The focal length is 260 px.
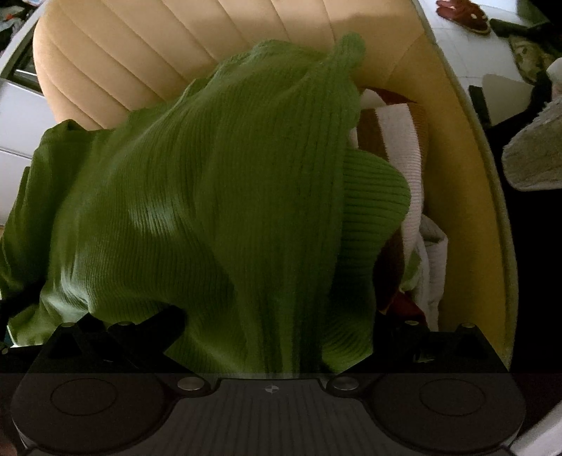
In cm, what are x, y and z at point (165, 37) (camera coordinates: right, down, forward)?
(-11.0, -21.9, 19.6)

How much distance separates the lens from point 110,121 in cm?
27.8

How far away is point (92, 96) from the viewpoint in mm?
234

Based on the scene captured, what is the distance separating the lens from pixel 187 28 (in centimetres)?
19.1

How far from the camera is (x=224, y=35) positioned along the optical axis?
207 millimetres

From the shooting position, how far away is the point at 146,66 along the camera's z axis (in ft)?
0.75

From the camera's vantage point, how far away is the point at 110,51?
0.620 ft

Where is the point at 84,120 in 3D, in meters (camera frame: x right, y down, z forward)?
(-0.250, -0.166, 0.257)

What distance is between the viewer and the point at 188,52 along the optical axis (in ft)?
0.73

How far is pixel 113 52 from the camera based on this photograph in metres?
0.19

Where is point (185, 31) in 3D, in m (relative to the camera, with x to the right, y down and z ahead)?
(-0.087, -0.221, 0.194)

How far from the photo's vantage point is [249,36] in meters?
0.21
